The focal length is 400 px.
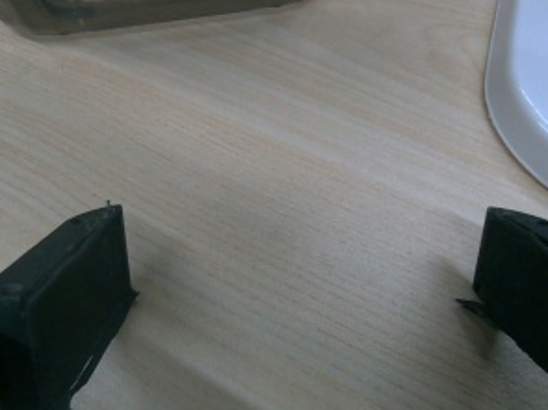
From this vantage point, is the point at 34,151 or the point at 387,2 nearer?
the point at 34,151

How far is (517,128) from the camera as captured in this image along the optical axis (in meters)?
0.116

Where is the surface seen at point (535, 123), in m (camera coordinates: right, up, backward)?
(0.072, 0.022, -0.111)

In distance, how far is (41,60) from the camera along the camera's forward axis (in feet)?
0.441

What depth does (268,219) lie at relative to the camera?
0.109m

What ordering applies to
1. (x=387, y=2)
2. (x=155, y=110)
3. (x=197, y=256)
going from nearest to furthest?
(x=197, y=256) → (x=155, y=110) → (x=387, y=2)

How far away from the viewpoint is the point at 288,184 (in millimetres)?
114

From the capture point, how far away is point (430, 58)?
13.8 cm

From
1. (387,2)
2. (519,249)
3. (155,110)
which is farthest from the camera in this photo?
(387,2)

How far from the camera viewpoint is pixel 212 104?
12.7 centimetres

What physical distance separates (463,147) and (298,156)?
5.0cm

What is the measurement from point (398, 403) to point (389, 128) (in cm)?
7.6

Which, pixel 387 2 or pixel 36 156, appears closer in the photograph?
pixel 36 156

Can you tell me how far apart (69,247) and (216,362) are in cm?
4.5

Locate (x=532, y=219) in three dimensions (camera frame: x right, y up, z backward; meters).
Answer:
(0.050, -0.003, -0.079)

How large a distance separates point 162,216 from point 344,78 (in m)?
0.074

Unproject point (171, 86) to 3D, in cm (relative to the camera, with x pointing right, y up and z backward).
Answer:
(-3.3, 3.9, -13.0)

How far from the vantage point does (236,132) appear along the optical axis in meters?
0.122

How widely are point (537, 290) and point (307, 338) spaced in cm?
4.8

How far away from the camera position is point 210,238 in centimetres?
10.7

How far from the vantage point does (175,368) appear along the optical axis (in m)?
0.092

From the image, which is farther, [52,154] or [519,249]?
[52,154]

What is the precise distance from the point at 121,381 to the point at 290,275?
46mm
